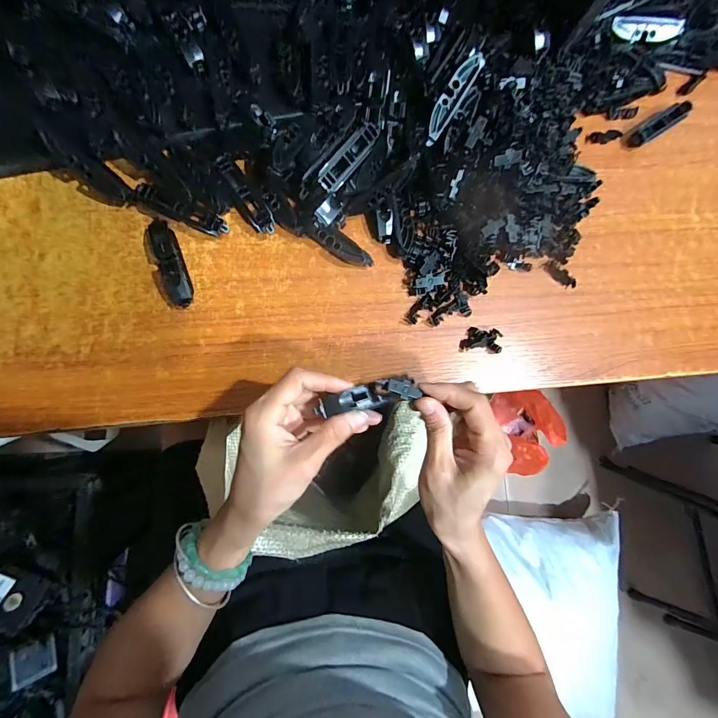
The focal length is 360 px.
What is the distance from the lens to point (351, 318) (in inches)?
13.27

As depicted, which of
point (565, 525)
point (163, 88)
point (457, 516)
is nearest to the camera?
point (457, 516)

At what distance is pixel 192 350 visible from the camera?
315mm

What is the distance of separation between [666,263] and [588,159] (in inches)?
5.50

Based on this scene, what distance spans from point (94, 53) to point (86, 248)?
0.515ft

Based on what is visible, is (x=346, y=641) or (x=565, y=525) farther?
(x=565, y=525)

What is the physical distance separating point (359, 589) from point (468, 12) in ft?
1.941

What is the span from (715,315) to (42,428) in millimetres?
650

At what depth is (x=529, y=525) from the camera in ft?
2.718

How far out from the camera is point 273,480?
23.1 centimetres

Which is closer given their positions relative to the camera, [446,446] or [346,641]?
[446,446]

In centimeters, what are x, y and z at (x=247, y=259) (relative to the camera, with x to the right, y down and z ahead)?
(-10.3, -9.1, 33.1)

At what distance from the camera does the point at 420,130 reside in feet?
1.110

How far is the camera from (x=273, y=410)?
238mm

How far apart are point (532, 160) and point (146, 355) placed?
15.29 inches

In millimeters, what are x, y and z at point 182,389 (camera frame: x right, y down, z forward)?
(-151, 26, 309)

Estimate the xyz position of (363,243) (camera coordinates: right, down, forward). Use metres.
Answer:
(0.005, -0.110, 0.347)

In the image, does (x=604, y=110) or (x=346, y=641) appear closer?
(x=346, y=641)

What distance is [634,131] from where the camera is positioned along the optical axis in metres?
0.386

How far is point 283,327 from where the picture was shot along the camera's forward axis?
32.9 cm

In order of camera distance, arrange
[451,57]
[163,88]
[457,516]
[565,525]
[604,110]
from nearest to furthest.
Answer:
[457,516], [163,88], [451,57], [604,110], [565,525]

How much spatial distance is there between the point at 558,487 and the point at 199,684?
90.7 cm

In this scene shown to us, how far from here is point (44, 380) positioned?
297 mm
